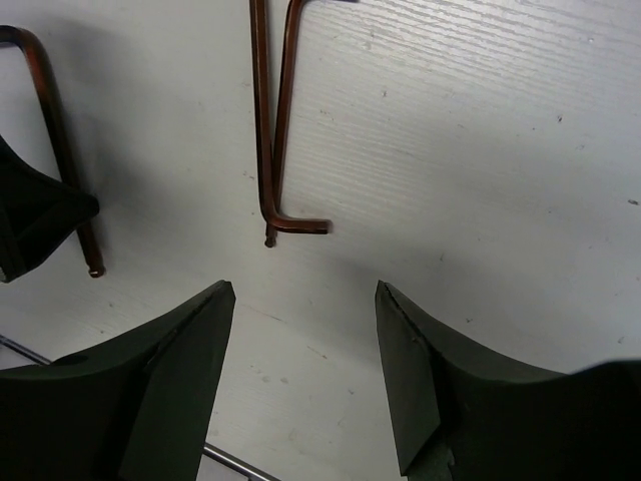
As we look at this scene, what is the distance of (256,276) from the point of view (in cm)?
26.1

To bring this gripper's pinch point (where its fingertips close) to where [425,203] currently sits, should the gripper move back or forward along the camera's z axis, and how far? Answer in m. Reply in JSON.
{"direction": "forward", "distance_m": 0.059}

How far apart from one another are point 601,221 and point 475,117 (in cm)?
7.8

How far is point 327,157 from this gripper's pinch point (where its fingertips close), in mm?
95

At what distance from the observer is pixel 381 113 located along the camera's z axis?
0.200 meters

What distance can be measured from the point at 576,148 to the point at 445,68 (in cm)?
7.0

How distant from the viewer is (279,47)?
0.667ft

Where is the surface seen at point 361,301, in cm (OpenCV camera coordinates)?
(2.5, 3.4, 24.2)

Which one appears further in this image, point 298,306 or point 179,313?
point 298,306

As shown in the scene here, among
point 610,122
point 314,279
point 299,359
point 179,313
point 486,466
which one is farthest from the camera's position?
point 299,359

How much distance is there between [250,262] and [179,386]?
16.7cm

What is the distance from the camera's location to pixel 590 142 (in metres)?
0.175

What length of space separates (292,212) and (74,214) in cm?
15.2

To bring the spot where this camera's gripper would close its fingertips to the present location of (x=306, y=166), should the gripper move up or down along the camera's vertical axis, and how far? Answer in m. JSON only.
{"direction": "up", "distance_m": 0.062}

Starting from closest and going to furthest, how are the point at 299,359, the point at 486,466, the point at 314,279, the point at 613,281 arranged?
the point at 486,466 < the point at 613,281 < the point at 314,279 < the point at 299,359

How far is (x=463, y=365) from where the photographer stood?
0.241 feet

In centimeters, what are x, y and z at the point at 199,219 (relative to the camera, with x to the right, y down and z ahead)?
(-8.0, -1.8, 26.0)

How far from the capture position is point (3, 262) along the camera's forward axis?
20.8 cm

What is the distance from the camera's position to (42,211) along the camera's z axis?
0.237m

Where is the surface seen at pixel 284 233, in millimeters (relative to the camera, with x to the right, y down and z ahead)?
(-22, -8, 243)

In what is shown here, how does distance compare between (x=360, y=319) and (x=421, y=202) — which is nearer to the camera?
(x=421, y=202)

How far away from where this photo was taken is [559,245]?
19.5cm

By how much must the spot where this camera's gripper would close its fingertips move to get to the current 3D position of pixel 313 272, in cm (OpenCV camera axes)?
(0.2, -0.1, 9.6)

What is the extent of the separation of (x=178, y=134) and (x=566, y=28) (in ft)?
0.683

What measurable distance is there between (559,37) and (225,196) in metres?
0.190

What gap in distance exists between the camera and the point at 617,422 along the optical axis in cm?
3.5
